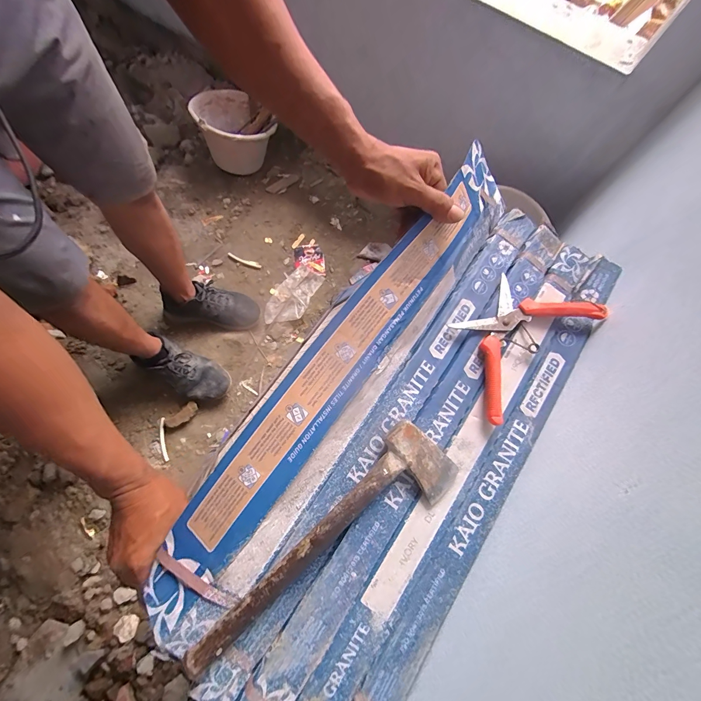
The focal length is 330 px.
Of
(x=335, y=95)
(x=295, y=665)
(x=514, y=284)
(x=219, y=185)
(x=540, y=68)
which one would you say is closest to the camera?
(x=295, y=665)

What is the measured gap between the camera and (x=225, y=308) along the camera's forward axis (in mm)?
904

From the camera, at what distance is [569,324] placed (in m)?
0.395

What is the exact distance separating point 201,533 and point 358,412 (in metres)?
0.188

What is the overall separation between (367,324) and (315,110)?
0.215 m

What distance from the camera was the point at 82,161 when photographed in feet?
1.659

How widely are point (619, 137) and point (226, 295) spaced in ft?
3.094

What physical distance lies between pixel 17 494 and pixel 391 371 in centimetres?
101.9

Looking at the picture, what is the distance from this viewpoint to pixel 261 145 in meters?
1.049

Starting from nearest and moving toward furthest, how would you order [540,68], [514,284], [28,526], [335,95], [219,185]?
[335,95]
[514,284]
[540,68]
[28,526]
[219,185]

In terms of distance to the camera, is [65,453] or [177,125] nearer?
[65,453]

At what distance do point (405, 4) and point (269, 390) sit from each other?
92.0 cm

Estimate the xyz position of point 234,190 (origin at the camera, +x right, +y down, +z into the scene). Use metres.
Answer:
(-0.379, -0.522, 1.092)

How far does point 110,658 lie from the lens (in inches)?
28.64

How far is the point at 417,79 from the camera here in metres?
0.816

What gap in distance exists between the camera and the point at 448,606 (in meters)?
0.314

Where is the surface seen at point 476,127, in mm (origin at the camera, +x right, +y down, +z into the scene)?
(307, -542, 812)

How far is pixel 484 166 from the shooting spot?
405 mm

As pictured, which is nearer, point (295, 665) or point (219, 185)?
point (295, 665)

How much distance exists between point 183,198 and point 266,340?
0.556 meters

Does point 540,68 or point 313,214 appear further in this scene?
point 313,214

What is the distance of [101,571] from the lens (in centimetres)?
79.0

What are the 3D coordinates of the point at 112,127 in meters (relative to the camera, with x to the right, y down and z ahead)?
(-0.349, -0.326, 0.489)
